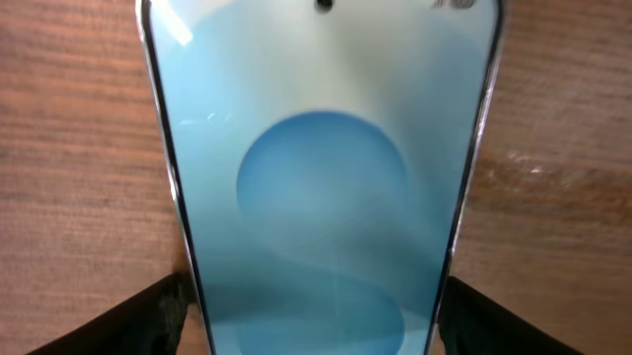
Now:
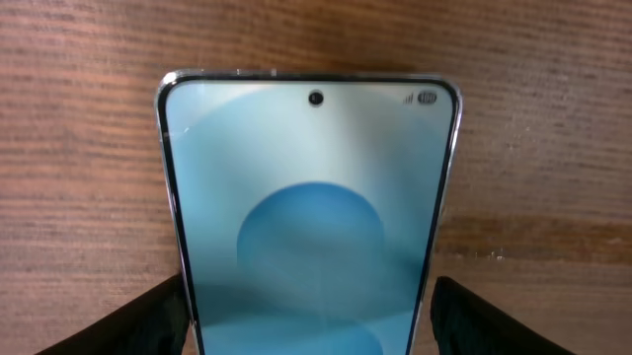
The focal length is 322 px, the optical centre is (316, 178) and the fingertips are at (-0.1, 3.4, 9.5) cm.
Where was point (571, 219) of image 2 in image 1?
[612, 170]
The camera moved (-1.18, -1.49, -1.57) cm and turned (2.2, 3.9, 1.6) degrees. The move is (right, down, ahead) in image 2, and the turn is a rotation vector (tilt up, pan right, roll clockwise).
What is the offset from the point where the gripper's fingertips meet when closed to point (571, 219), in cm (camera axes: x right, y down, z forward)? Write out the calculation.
In image 1: (612, 170)
Lens distortion: small
Corrected for the turn = (612, 170) rotated by (-2.2, -3.9, -1.6) degrees = (574, 175)
Disparity in y = 175 - 219 = -44 px
Pixels from centre = 175 - 178 = -3 px
Depth = (focal length * move down - pixels from centre * move ahead) / disparity = (322 * (-1.49) - (-3) * (-1.57)) / (-44) = (-479.78 - 4.71) / (-44) = -484.49 / (-44) = 11.0 cm
Right of the camera = (x - centre x) * depth / focal length = (571 - 316) * 11.0 / 322 = 8.7 cm
Down from the camera = (y - centre y) * depth / focal length = (219 - 178) * 11.0 / 322 = 1.4 cm
From the fingertips = (right, down, depth) - fingertips = (8.7, 1.4, 11.0) - (-0.1, 3.4, 9.5) = (8.8, -2.0, 1.5) cm
Between the fingers? no
